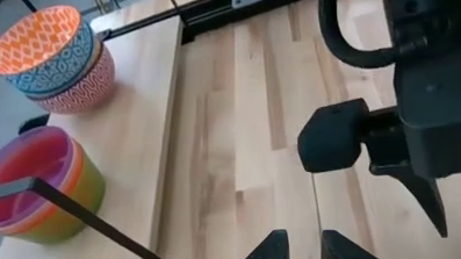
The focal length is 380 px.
1. Give me the width of the orange patterned bowl @ (43, 49), please.
about 4.2 inches
2. What's the range from the camera to the light blue bowl @ (43, 81)?
about 16.7 inches
3. Could you estimate how far the orange patterned bowl @ (43, 49) is from the camera?
about 17.5 inches
